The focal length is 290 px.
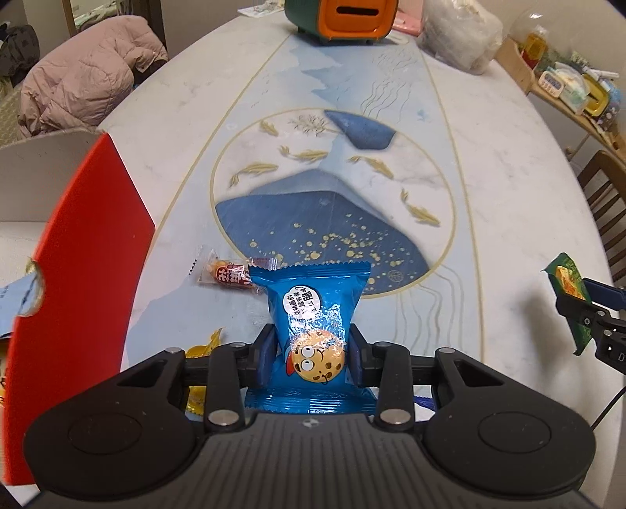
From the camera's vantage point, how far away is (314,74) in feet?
1.247

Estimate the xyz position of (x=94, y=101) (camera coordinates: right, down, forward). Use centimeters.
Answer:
(-59.5, -44.1, 55.2)

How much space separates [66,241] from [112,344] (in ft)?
0.277

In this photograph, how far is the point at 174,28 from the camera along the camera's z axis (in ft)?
2.647

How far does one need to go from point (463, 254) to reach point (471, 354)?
95 mm

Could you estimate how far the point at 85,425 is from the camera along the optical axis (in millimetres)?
46

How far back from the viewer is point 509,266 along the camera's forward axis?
0.249 metres

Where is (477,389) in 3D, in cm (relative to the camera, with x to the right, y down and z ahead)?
(4.5, 3.4, 6.3)

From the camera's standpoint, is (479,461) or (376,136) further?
(376,136)

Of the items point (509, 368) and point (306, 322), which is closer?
point (306, 322)

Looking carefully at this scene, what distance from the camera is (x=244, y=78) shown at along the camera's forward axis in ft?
1.176

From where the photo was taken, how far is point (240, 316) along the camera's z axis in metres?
0.203

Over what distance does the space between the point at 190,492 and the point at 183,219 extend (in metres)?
0.232

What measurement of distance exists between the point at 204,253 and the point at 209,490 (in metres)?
0.201

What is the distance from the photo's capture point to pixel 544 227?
286mm

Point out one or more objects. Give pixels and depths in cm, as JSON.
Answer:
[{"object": "worktop", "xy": [489, 219], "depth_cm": 27.6}, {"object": "red box", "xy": [78, 274], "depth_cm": 12.7}, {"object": "blue cookie packet", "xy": [313, 313], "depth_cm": 13.8}]

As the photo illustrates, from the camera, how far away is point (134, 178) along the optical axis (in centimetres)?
25.4

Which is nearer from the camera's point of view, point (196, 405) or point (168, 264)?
point (196, 405)
